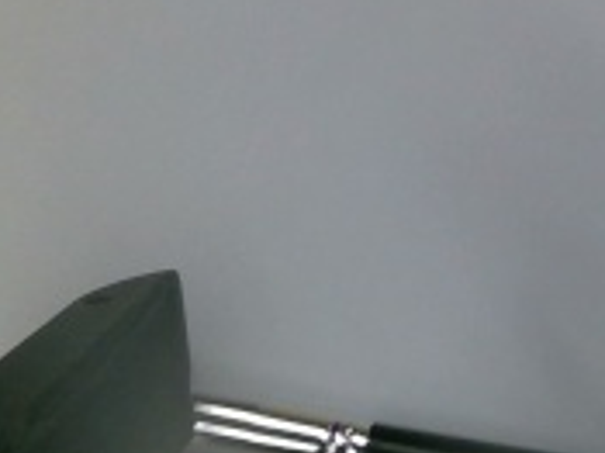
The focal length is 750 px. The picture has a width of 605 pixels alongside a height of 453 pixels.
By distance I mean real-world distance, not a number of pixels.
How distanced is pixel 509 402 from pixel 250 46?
0.12m

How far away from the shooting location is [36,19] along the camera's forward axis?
234 mm

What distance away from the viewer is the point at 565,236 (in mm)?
178

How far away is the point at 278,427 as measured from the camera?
0.569 feet

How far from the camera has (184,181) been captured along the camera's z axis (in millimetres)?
206

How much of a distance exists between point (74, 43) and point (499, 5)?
0.391 feet

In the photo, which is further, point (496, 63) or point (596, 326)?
point (496, 63)

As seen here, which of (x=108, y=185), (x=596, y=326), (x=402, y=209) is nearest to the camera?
(x=596, y=326)

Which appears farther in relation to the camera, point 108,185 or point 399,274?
point 108,185

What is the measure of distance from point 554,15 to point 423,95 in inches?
1.68

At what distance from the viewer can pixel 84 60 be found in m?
0.23

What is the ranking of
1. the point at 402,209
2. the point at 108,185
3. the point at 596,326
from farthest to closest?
the point at 108,185, the point at 402,209, the point at 596,326

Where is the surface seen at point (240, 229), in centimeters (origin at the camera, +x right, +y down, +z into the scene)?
(-1.5, 0.1, 19.8)

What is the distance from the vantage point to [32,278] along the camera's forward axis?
0.681 feet

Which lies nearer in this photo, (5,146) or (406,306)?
(406,306)

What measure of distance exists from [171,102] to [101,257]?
46 mm

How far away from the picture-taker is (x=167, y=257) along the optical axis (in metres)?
0.20

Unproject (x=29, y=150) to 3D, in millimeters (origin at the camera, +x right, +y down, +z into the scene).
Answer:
(-71, -20, 220)

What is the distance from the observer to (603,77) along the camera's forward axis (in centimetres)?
18.8

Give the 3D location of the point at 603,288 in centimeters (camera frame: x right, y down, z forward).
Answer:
(7.2, 1.5, 17.1)

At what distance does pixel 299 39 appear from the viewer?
212mm

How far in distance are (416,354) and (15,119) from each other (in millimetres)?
128
